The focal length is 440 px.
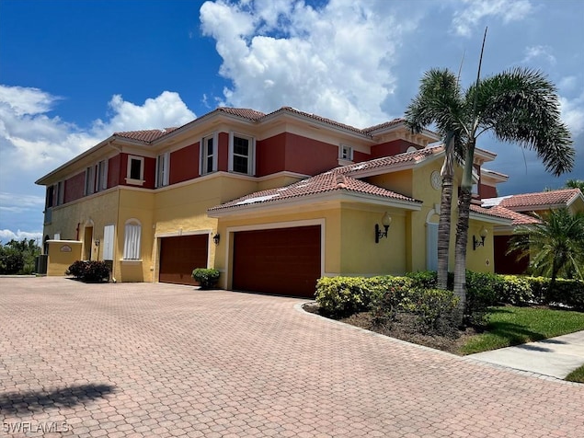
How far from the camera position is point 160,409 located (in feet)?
15.6

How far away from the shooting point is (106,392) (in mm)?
5194

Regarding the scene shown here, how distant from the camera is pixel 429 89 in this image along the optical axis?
38.2 ft

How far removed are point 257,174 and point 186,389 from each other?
1530 centimetres

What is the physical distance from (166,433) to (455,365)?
486cm

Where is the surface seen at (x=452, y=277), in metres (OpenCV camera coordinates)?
(5.15, 1.88, 14.25)

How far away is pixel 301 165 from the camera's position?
63.2ft

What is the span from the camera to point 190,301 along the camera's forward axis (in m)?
13.8

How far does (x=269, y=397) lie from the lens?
208 inches

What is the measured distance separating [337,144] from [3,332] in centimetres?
1588

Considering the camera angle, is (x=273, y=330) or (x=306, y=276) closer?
(x=273, y=330)

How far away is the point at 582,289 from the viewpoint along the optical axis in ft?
49.5

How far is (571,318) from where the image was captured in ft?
41.3

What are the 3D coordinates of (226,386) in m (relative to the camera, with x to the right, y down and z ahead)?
(-0.82, 2.11, 5.57)

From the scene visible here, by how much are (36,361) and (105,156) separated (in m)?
20.5

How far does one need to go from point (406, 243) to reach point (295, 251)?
388cm

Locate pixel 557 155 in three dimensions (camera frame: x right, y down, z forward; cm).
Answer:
(622, -149, 1036)

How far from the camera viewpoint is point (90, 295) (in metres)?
15.4

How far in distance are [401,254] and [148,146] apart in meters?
14.7

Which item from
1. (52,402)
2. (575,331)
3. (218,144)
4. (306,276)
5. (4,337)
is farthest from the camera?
(218,144)

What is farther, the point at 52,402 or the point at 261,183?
the point at 261,183

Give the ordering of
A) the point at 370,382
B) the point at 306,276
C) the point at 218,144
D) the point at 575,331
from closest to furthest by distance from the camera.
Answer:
the point at 370,382 → the point at 575,331 → the point at 306,276 → the point at 218,144
